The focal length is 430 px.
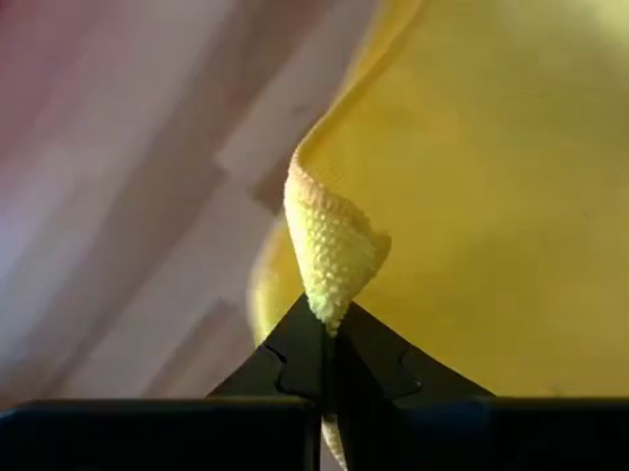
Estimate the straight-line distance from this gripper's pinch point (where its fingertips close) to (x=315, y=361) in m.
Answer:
0.042

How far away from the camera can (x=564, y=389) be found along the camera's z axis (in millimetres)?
139

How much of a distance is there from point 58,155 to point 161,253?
87 mm

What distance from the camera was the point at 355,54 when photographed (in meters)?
0.173

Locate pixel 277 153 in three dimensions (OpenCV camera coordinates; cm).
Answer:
(-1.6, -3.5, 17.9)

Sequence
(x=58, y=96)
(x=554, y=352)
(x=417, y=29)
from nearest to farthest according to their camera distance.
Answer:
(x=554, y=352)
(x=417, y=29)
(x=58, y=96)

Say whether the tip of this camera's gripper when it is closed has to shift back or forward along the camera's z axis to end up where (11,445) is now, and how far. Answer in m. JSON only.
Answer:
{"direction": "back", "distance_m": 0.076}

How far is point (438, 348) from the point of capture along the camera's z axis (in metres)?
0.150

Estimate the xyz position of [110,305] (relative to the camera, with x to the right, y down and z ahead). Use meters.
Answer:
(-0.098, 0.034, 0.197)

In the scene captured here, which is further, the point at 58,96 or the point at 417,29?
the point at 58,96

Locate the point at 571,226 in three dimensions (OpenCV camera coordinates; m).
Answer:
(0.084, -0.003, 0.144)

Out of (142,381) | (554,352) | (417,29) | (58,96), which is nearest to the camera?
(554,352)

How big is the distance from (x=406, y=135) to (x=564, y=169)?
0.176 feet

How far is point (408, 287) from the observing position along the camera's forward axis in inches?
6.11

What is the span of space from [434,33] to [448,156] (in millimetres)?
48

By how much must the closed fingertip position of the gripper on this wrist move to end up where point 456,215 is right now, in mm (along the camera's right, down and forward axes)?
(46, -27, 44)

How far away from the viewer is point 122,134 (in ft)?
0.674

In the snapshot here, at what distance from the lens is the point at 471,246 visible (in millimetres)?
151

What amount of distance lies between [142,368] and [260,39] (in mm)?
157

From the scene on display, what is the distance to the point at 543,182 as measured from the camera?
14.7cm

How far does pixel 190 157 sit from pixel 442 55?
4.46 inches

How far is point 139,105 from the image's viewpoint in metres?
0.204

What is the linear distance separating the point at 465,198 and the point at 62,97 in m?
0.210

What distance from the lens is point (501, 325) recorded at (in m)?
0.146

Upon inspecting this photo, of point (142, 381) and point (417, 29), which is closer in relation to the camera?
point (417, 29)

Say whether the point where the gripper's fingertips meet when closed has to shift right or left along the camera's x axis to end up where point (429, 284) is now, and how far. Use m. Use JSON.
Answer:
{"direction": "right", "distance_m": 0.037}

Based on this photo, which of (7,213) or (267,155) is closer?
(267,155)
